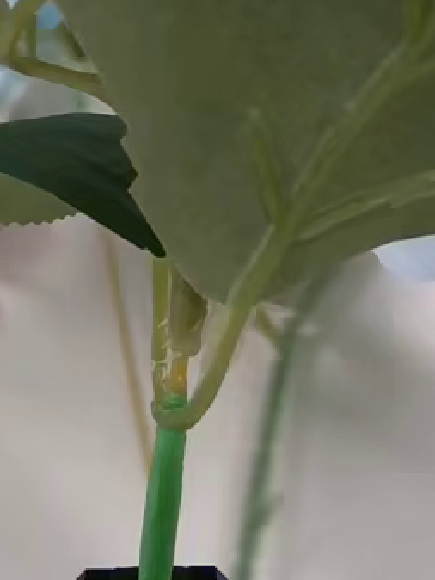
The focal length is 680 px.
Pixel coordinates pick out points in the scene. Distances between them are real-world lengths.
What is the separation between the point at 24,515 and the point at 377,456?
139mm

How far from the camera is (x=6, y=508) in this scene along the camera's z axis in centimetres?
26.9

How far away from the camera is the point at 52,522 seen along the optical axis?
258 mm

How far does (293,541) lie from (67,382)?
0.358ft

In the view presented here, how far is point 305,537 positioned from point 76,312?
12.8cm

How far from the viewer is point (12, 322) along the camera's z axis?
0.30 metres

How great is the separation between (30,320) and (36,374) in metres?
0.03

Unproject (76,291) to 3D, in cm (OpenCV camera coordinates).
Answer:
(-6.1, 0.1, 28.7)

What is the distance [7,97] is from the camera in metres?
0.35

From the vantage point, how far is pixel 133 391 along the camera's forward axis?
0.848ft

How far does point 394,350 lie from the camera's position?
0.22m

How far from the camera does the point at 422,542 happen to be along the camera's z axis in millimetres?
201

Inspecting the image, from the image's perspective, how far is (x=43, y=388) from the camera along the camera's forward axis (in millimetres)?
279

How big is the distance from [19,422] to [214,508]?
9.6cm

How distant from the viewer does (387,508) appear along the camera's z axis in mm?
207

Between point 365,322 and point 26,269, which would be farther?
point 26,269

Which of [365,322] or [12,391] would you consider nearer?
[365,322]

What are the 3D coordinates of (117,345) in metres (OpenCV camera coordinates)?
(-0.040, 0.022, 0.268)

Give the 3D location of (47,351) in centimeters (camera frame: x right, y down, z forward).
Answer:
(-7.2, 2.6, 28.4)
